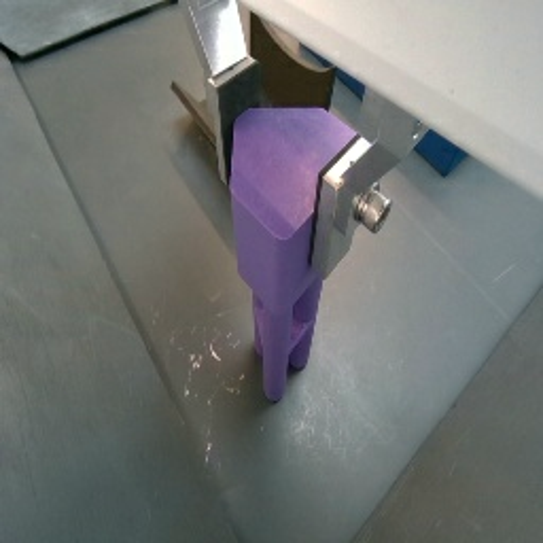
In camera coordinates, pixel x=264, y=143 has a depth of thirteen centimetres.
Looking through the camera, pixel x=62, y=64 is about thirty-nine centimetres away.
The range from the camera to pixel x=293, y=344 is twenty-one centimetres.
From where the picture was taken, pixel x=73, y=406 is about eighteen centimetres away.
